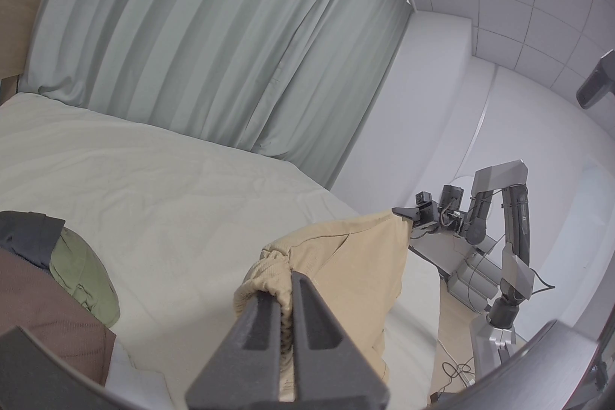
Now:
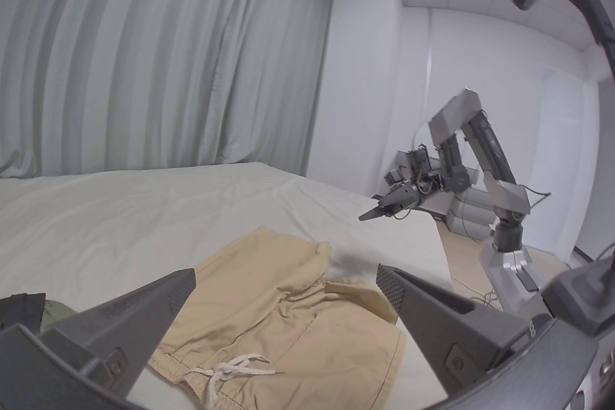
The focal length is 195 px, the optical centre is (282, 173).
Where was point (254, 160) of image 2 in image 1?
[287, 160]
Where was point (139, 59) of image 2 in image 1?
[211, 32]
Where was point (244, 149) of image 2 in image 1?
[281, 146]
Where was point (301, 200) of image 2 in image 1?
[322, 212]
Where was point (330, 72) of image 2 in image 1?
[384, 98]
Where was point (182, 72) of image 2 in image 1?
[247, 56]
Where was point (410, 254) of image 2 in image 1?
[408, 298]
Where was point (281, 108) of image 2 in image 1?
[328, 119]
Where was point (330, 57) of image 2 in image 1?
[388, 84]
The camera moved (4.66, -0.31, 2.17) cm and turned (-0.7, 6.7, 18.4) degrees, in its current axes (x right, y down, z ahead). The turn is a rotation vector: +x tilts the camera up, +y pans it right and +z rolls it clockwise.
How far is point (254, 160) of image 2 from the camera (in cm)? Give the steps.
Match in image 1: (287, 160)
Lens distortion: small
With the camera's turn undone = (287, 160) rotated by (0.7, -6.7, -18.4) degrees = (260, 160)
Disparity in x = 260 - 254 = 6 px, too small to triangulate
Estimated depth ≈ 176.2 cm
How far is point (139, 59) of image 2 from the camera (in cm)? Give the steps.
Match in image 1: (211, 32)
Lens distortion: too large to triangulate
Estimated depth ≈ 80.5 cm
